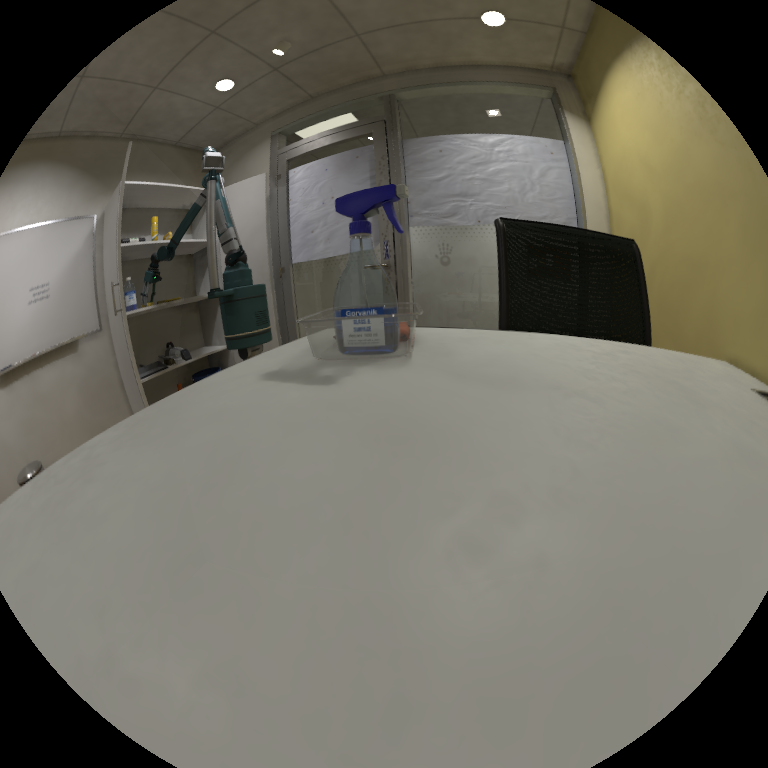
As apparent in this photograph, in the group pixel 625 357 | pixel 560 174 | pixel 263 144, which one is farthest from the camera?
pixel 263 144

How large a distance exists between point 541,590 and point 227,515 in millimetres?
154

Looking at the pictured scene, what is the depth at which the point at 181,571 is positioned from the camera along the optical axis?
0.074 meters

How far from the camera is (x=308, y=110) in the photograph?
118.4 centimetres

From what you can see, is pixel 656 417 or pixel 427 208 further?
pixel 427 208

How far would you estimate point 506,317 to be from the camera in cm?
56.4

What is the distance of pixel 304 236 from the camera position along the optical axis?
1655mm

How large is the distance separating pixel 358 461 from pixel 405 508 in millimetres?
49

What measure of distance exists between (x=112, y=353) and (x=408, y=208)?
235.7 centimetres

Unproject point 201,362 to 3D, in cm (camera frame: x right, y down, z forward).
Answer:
(-168.9, -19.9, 202.2)

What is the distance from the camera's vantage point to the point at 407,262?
149.1 centimetres

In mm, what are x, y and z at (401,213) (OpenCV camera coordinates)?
(108, -1049, 1381)

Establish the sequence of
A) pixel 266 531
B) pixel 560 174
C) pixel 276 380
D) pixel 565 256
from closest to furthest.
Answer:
1. pixel 266 531
2. pixel 276 380
3. pixel 565 256
4. pixel 560 174

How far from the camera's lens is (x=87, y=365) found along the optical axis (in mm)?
981

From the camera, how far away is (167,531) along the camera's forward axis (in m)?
0.093

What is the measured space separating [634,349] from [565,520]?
22.76 inches

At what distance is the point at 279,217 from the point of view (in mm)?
1620

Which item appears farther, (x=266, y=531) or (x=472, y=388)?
(x=472, y=388)

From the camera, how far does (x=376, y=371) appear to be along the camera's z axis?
0.327 meters

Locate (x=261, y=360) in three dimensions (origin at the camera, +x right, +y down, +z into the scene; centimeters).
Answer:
(-21.5, -4.1, 42.6)

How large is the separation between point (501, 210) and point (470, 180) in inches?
10.85

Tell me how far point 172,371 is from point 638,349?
2.724 metres

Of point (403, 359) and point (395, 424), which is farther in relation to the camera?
point (403, 359)
